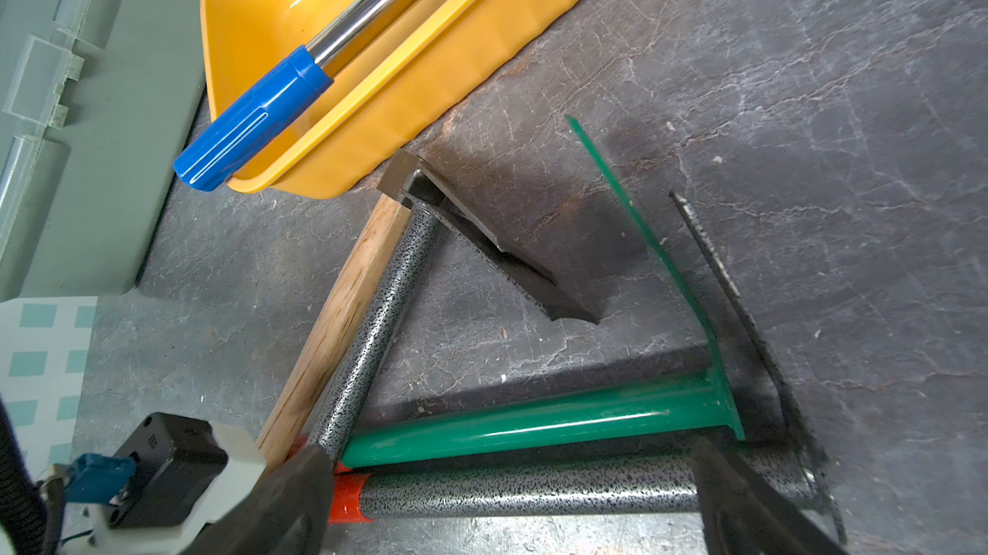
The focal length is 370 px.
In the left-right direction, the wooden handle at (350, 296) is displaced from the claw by 10.4 centimeters left.
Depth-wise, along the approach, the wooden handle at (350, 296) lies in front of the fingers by 14.3 centimeters.
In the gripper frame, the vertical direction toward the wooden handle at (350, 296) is down.
